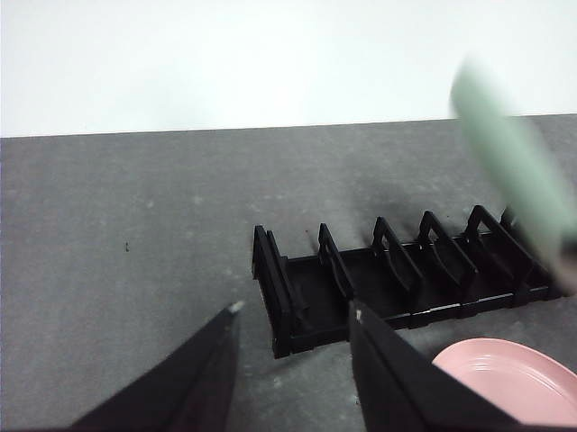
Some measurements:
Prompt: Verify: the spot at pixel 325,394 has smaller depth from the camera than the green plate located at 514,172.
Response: no

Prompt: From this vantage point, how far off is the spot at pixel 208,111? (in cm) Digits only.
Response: 73.1

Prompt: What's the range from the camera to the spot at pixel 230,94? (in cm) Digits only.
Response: 72.1

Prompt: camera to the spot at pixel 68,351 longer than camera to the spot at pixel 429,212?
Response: no

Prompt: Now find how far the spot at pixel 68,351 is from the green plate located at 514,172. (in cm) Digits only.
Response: 42.3

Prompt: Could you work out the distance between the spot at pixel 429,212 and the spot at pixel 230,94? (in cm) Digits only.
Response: 40.9

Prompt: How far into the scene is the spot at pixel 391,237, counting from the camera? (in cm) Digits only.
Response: 46.3

